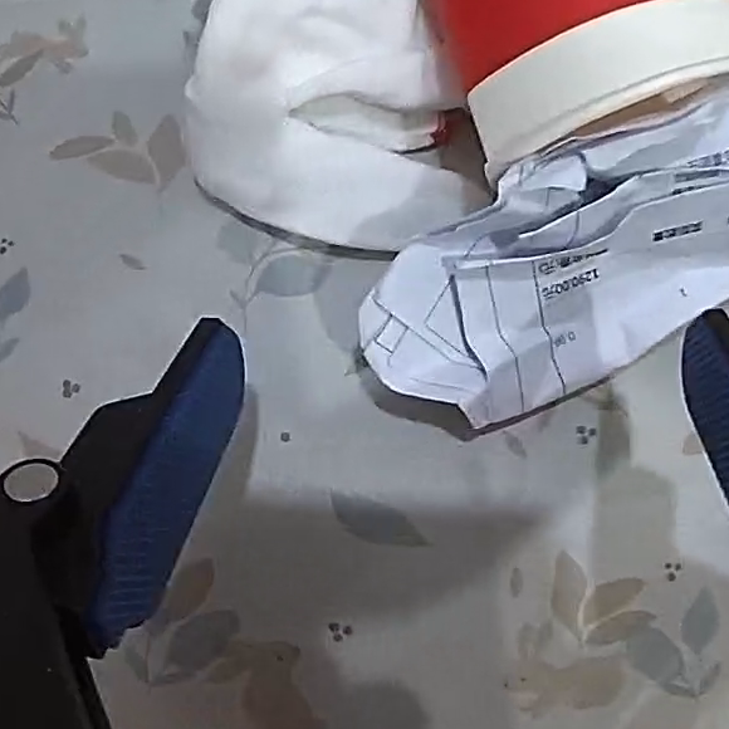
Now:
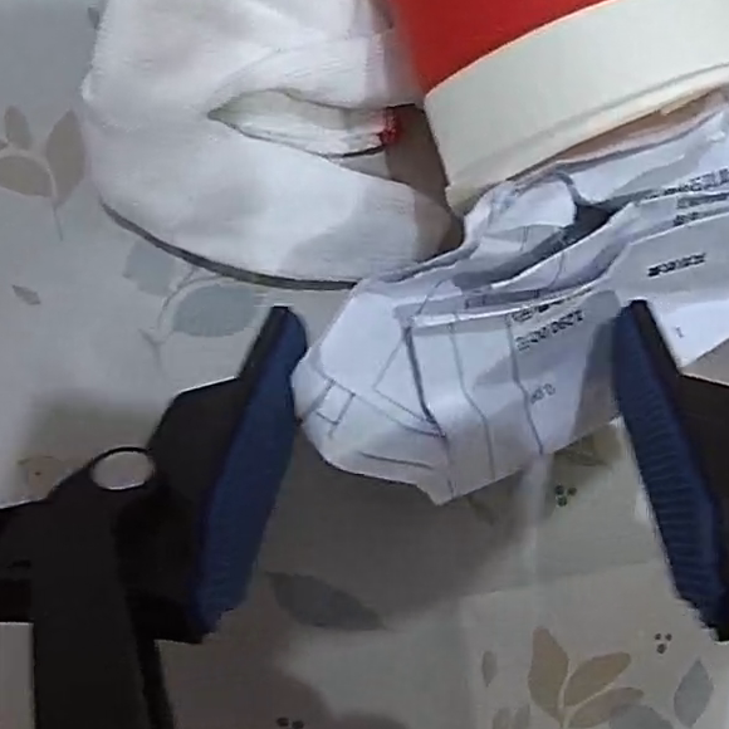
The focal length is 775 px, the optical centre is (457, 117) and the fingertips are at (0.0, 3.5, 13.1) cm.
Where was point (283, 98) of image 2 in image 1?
[352, 102]
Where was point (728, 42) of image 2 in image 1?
[713, 43]
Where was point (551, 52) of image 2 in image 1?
[566, 54]
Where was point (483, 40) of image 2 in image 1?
[513, 48]
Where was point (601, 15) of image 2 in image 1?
[607, 24]
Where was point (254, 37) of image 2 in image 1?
[327, 49]
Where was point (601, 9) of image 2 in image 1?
[607, 20]
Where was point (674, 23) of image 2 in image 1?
[668, 29]
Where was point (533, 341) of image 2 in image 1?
[557, 292]
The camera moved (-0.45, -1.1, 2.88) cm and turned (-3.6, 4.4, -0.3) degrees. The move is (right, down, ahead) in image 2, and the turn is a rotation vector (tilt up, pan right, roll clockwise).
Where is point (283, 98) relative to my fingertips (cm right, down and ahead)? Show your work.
In image 1: (352, 102)
Lens distortion: small
Corrected for the turn = (352, 102) rotated by (3.6, -4.4, 0.3) degrees = (290, 52)
Parallax in y = 52 - 98 = -46 px
Pixels from centre = 52 - 117 = -65 px
Depth = (focal length * move down - pixels from centre * move ahead) / parallax = (775 * (-1.1) - (-65) * 2.88) / (-46) = (-852.5 - (-187.2)) / (-46) = -665.3 / (-46) = 14.5 cm
Right of the camera = (x - centre x) * depth / focal length = (283 - 457) * 14.5 / 775 = -3.3 cm
Down from the camera = (y - centre y) * depth / focal length = (98 - 117) * 14.5 / 775 = -0.4 cm
Offset = (right, down, depth) - fingertips = (-3.3, -0.4, 14.5) - (0.0, 3.5, 13.1) = (-3.3, -3.9, 1.4) cm
Between the fingers? no
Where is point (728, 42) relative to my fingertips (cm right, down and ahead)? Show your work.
In image 1: (713, 43)
Lens distortion: small
Corrected for the turn = (713, 43) rotated by (3.6, -4.4, 0.3) degrees = (651, -3)
Parallax in x = 651 - 728 = -77 px
Pixels from centre = 651 - 457 = 194 px
Depth = (focal length * move right - pixels from centre * move ahead) / parallax = (775 * (-0.45) - 194 * 2.88) / (-77) = (-348.75 - 558.72) / (-77) = -907.47 / (-77) = 11.8 cm
Right of the camera ≈ 4.3 cm
Down from the camera ≈ -1.2 cm
Offset = (right, down, depth) - fingertips = (4.3, -1.2, 11.8) - (0.0, 3.5, 13.1) = (4.3, -4.7, -1.3) cm
Between the fingers? no
